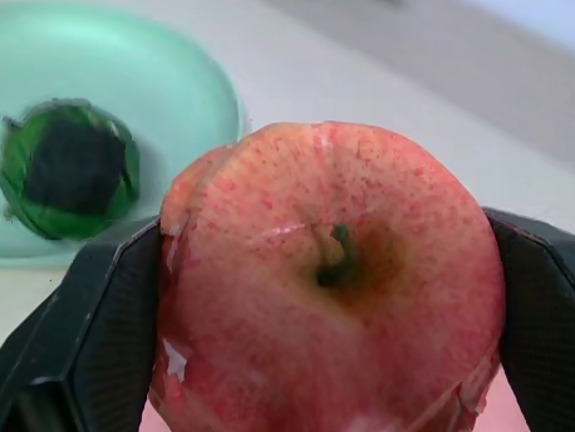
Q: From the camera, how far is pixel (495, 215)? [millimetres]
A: Pixel (495, 215) sits about 94 mm away.
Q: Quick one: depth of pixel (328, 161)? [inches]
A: Looks like 3.6 in.
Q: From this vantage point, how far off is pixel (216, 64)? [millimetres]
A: Depth: 293 mm.
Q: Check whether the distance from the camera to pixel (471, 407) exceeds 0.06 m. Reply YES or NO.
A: YES
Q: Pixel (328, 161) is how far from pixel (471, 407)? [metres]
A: Around 0.047 m, point to point.
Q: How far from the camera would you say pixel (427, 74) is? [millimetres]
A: 398 mm from the camera.
